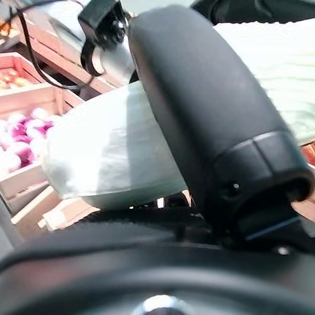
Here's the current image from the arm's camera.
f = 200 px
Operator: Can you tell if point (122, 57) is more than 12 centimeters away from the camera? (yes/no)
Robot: Yes
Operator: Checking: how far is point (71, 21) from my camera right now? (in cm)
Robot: 19.7 centimeters
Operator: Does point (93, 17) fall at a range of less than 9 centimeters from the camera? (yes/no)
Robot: No
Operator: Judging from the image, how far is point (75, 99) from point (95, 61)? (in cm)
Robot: 74.6 centimeters
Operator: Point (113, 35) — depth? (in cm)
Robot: 18.1 centimeters
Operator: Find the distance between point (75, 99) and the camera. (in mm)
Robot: 869 millimeters
